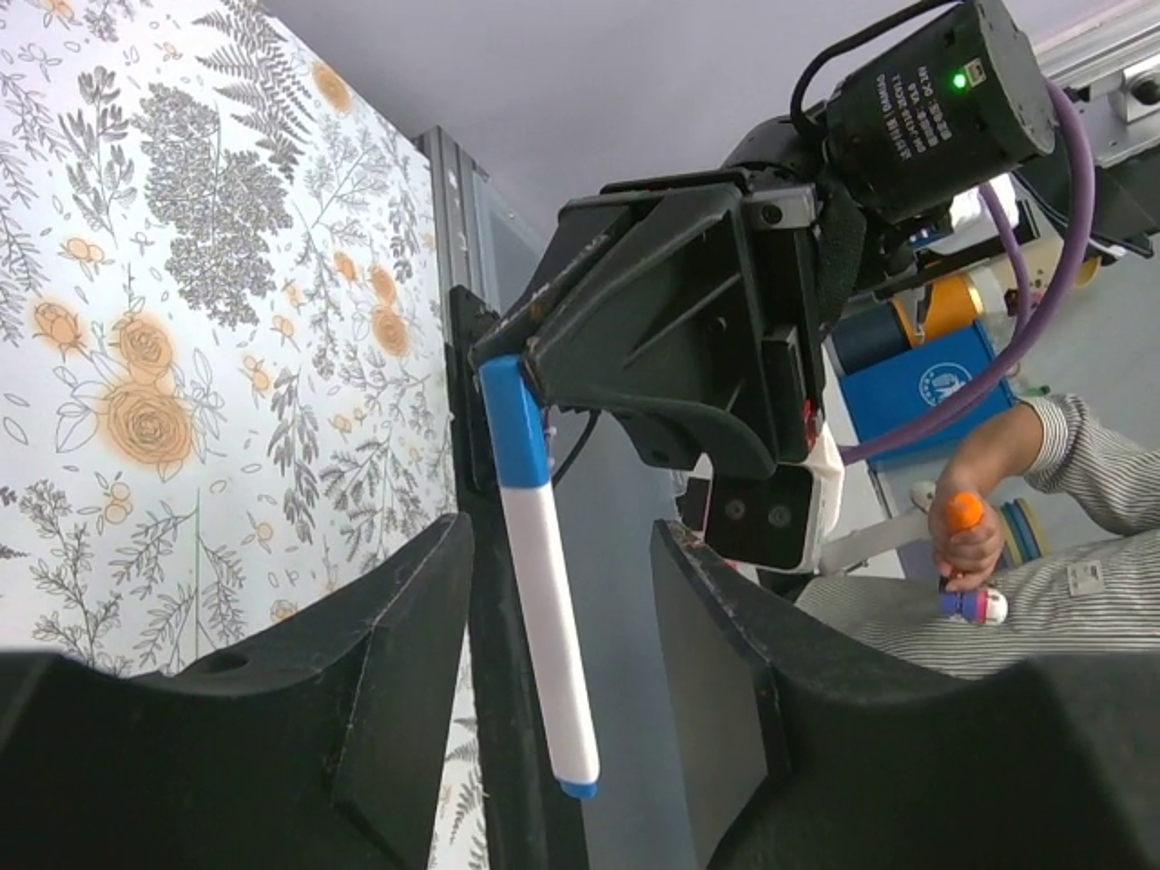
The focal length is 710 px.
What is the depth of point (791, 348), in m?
0.22
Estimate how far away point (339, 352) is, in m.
0.47
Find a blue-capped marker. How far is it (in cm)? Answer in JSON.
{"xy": [513, 412], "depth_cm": 16.2}
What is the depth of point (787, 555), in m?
0.27
